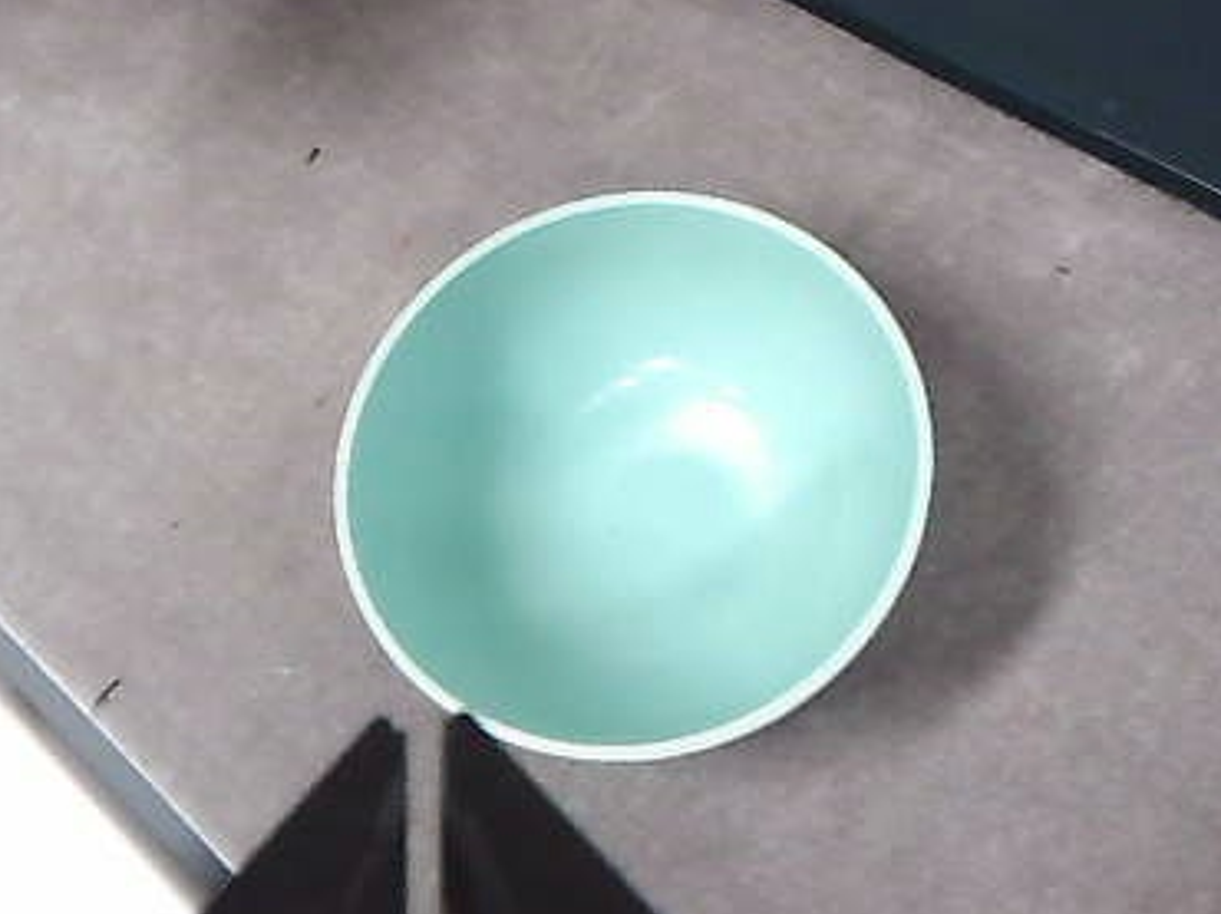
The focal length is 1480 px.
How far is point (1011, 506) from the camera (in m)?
0.32
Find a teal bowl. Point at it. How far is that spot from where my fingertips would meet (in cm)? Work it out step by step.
Where the fingertips would meet: pixel (428, 765), depth: about 12.3 cm
Teal bowl: pixel (635, 447), depth: about 35.3 cm
Forward = object depth - fingertip depth = 35.3 - 12.3 = 23.0 cm
Right of the fingertips: about 5.1 cm
Down from the fingertips: about -2.0 cm
Total distance = sqrt(forward^2 + right^2 + down^2) = sqrt(23.0^2 + 5.1^2 + (-2.0)^2) = 23.6 cm
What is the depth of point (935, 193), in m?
0.35
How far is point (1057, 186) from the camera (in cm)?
34.4
